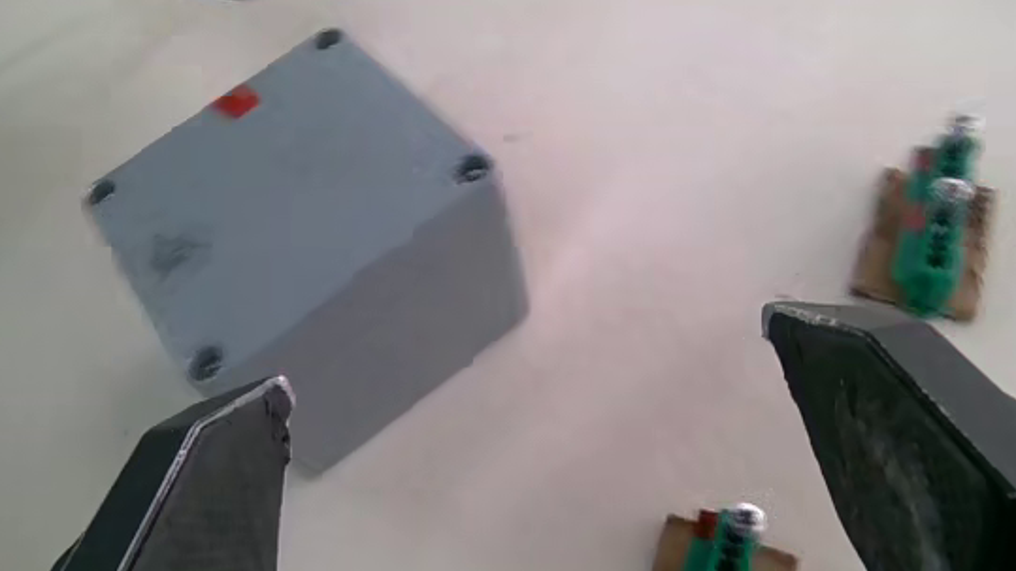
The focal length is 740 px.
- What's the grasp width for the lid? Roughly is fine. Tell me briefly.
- Roughly 7 centimeters.
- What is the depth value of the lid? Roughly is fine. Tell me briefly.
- Roughly 16 centimeters.
